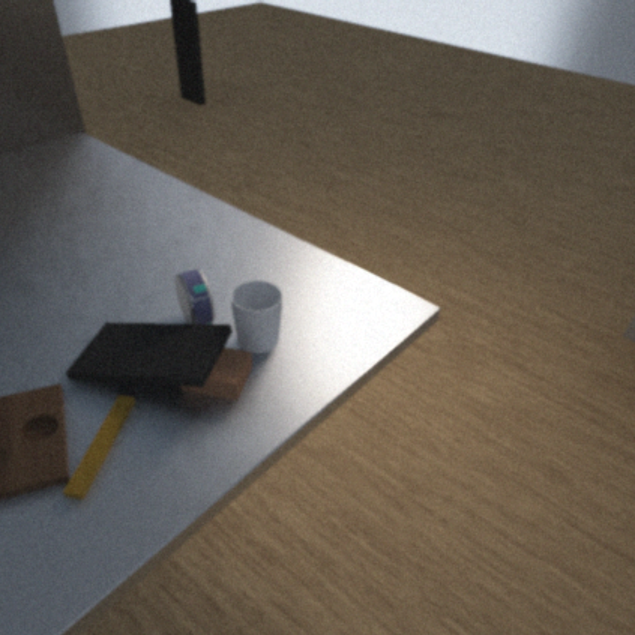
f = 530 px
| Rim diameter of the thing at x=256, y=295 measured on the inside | 6.9 centimetres |
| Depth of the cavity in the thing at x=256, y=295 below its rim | 7.8 centimetres |
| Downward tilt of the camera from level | 39 deg |
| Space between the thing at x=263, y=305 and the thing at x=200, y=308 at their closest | 2.9 centimetres |
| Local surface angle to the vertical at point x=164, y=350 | 79 deg |
